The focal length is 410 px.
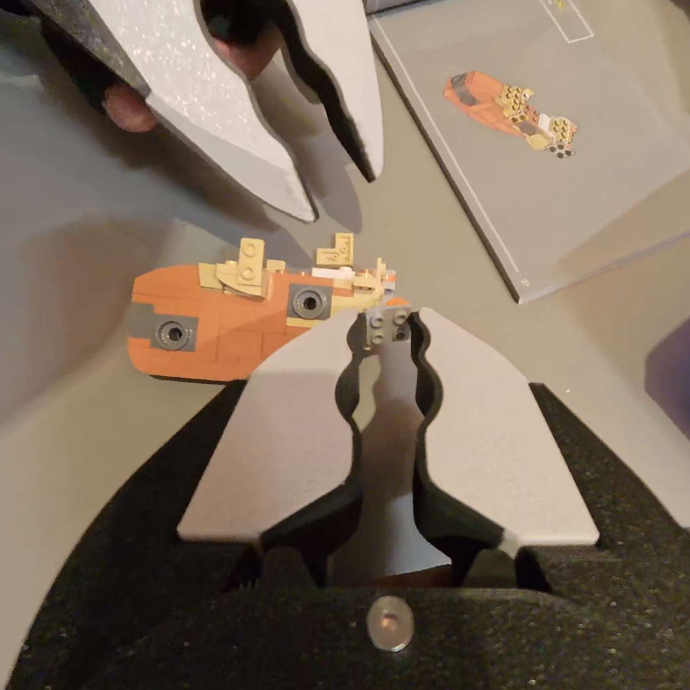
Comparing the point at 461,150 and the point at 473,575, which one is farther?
the point at 461,150

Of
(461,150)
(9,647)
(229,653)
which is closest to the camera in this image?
(229,653)

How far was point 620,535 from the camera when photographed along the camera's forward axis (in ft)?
0.194

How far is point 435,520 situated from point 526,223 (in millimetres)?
161

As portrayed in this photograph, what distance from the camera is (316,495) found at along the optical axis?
0.070m

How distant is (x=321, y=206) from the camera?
195 millimetres

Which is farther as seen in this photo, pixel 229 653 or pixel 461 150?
pixel 461 150

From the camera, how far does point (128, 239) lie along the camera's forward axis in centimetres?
19.3

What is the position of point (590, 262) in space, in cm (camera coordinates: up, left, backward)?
(3.8, -11.5, -17.7)

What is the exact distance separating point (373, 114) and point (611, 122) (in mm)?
151

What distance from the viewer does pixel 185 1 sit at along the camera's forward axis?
11.6 cm

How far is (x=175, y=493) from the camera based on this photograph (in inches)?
2.85

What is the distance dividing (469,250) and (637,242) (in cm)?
8.1

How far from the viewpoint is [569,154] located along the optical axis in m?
0.195

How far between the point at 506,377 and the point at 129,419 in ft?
0.476

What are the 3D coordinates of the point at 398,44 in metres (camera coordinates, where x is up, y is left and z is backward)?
(0.165, -0.031, -0.219)

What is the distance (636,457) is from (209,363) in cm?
17.3

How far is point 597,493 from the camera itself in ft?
0.215

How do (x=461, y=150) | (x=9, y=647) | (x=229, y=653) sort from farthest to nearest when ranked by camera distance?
1. (x=461, y=150)
2. (x=9, y=647)
3. (x=229, y=653)

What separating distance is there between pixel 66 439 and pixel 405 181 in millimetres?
181

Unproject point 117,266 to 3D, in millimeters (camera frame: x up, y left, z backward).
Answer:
(34, 97, -189)

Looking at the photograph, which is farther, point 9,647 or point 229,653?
point 9,647

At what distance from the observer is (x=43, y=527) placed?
0.159 metres
